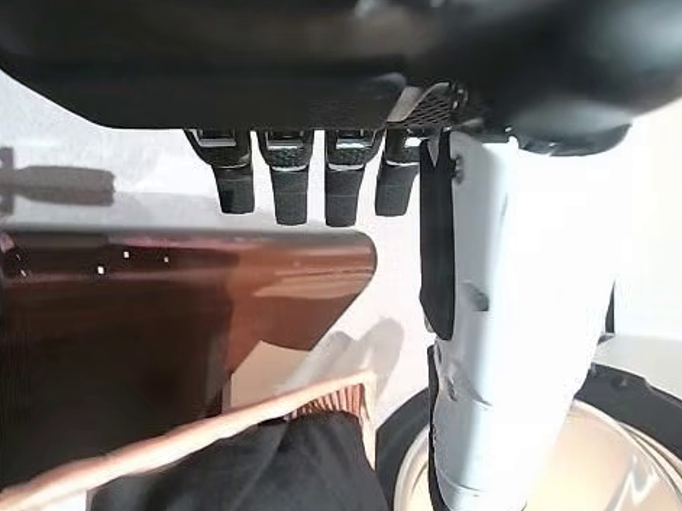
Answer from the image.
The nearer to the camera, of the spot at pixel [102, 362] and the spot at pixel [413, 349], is the spot at pixel [102, 362].
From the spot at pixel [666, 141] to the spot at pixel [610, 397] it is 45.7 inches.
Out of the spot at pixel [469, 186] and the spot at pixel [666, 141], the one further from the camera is the spot at pixel [666, 141].
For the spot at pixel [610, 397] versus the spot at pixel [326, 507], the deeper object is the spot at pixel [610, 397].
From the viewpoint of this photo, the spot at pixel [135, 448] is 8.4 inches away.
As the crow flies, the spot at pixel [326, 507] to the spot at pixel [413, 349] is 25.8 inches.
